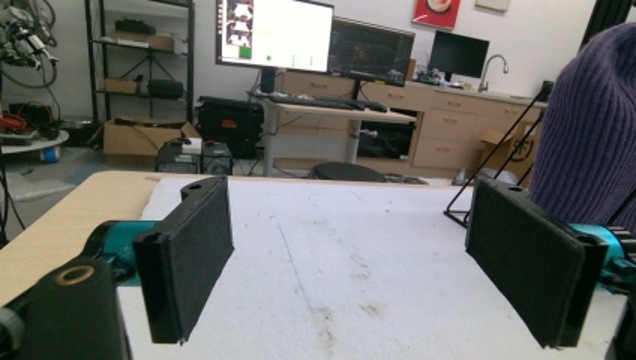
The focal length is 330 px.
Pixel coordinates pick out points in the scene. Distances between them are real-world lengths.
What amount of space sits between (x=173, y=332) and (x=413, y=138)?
317.3 centimetres

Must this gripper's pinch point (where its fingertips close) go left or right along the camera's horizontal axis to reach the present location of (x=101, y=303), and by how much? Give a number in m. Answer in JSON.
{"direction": "left", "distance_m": 0.045}

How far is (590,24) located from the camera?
1247 millimetres

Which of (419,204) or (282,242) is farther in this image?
(419,204)

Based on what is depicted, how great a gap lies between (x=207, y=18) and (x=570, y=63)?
310.4 cm

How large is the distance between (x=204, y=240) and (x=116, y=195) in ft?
1.244

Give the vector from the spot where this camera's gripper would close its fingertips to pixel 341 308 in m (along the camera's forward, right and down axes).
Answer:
(0.112, 0.006, 0.082)

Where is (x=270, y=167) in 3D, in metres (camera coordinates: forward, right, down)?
(1.969, -0.288, -0.076)

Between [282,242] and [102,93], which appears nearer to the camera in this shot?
[282,242]

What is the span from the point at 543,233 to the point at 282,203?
0.334 m

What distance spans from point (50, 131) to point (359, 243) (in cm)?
282.6

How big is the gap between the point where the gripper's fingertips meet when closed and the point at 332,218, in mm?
260

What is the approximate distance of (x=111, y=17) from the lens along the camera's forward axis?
2.686 metres

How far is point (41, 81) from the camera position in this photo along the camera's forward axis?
264.5 cm

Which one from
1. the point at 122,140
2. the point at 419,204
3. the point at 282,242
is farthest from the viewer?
the point at 122,140

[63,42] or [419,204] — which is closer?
[419,204]

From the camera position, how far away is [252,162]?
2.902 m

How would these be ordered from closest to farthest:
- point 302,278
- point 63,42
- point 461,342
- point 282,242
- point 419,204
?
1. point 461,342
2. point 302,278
3. point 282,242
4. point 419,204
5. point 63,42

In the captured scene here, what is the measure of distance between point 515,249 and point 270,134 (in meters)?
1.875

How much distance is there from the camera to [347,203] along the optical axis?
0.421m

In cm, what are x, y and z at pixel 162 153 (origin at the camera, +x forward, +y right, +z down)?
(154.3, -74.0, -12.4)

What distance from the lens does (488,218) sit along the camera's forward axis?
9.4cm

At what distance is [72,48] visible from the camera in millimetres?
2648

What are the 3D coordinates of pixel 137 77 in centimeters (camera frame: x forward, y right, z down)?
(289.1, -161.9, -91.7)

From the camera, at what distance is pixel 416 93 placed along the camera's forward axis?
2865 mm

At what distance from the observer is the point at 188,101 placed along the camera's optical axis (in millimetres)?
2778

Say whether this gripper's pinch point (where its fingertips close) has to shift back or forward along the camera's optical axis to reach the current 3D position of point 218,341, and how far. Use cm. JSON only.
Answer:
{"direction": "forward", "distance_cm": 7.3}
